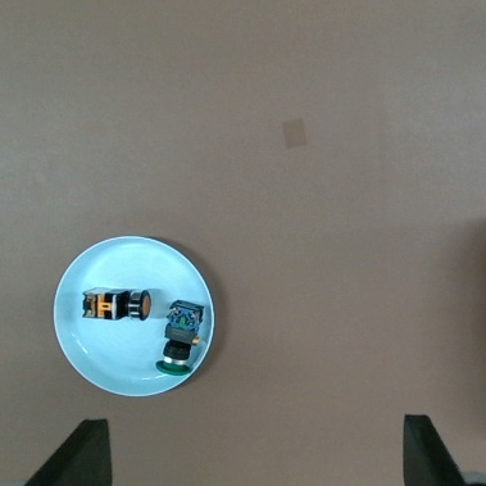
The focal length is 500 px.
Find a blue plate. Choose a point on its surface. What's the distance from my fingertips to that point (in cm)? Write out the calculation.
Where the fingertips would meet: at (260, 426), depth ≈ 16.4 cm
Blue plate: at (114, 354), depth ≈ 58.1 cm
Forward = object depth − fingertip depth = 58.1 − 16.4 = 41.7 cm
Right of the fingertips ≈ -19.7 cm
Down from the fingertips ≈ 7.3 cm
Distance = √(forward² + right² + down²) = √(41.7² + (-19.7)² + 7.3²) = 46.7 cm
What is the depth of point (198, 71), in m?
0.555
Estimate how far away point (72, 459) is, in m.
0.124
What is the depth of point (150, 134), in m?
0.563
